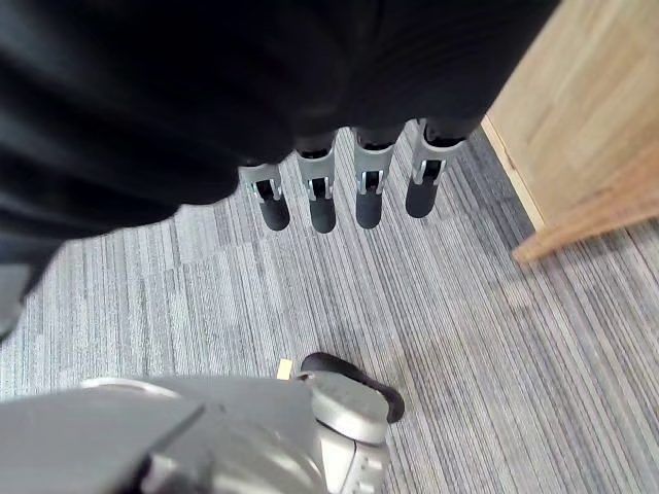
point (144,451) depth (from camera) (millimetres):
75
estimated depth of point (187,417) (millimetres):
98
nearer of point (182,428) and point (264,408):
point (182,428)
depth reading for point (38,234) (millimetres):
71
which farther point (34,206) or point (203,446):
point (203,446)
est. distance point (34,206) to point (187,417) (millimetres):
69
3D distance between point (182,428) and point (38,234) (millimetres):
61
